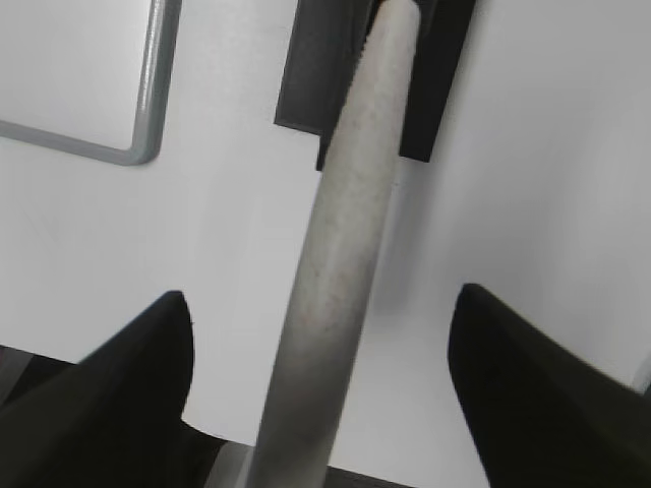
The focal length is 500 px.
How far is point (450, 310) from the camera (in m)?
0.27
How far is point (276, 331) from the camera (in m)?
0.28
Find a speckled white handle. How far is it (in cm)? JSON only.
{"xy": [346, 245], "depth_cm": 10.9}
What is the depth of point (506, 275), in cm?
26.0
